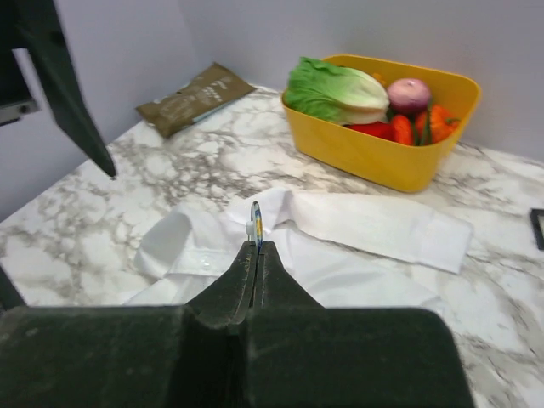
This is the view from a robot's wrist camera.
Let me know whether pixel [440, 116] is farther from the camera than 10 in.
yes

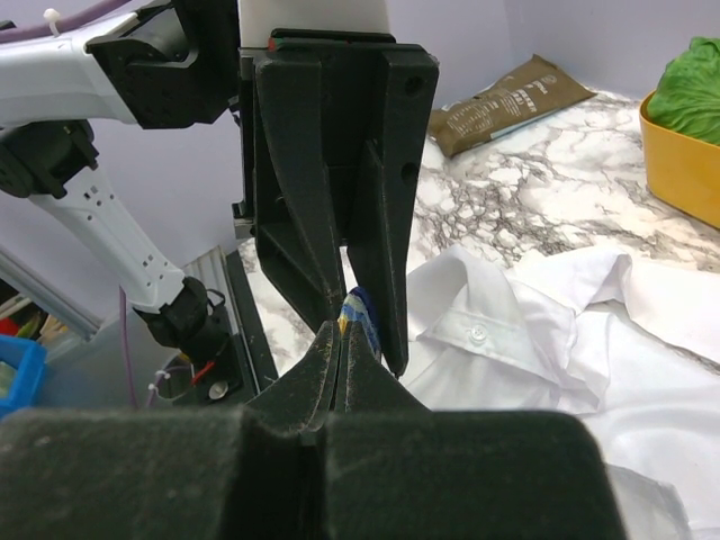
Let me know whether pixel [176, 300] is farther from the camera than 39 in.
no

